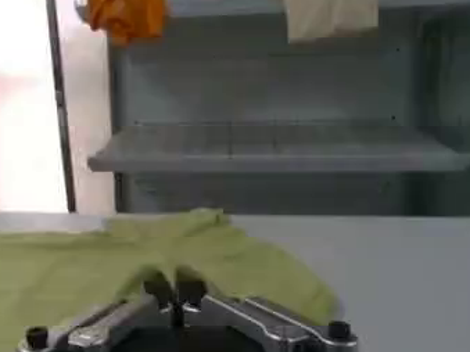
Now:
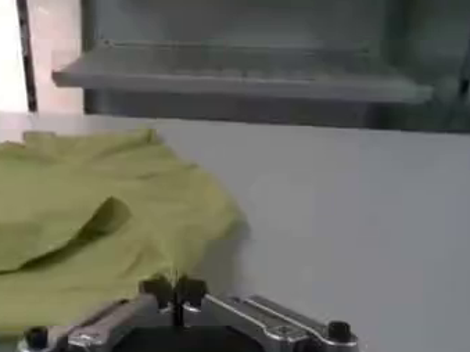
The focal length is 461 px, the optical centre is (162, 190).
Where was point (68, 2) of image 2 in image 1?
[98, 88]
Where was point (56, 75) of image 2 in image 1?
[91, 161]
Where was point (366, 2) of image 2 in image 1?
[390, 72]
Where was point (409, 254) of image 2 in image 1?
out of view
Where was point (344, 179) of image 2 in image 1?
[433, 281]
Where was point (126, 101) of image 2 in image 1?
[156, 179]
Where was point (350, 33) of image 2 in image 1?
[376, 103]
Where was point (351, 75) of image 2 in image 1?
[385, 146]
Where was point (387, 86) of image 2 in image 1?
[425, 156]
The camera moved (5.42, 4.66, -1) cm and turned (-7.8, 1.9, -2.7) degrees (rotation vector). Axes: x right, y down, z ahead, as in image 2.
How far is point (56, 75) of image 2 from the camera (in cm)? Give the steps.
In image 1: (91, 161)
Lens distortion: small
With the camera's turn undone = (91, 161) rotated by (7.8, -1.9, 2.7) degrees = (77, 93)
Disparity in x = 77 - 56 = 21 px
Pixels from centre = 77 - 162 = -85 px
Depth = (focal length * move right - pixels from centre * move ahead) / disparity = (461 * 5.42 - (-85) * (-1)) / 21 = (2498.62 - 85) / 21 = 2413.62 / 21 = 114.9 cm
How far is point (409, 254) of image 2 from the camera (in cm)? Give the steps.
In image 1: out of view, so can't triangulate
Depth by eye: about 32.4 cm
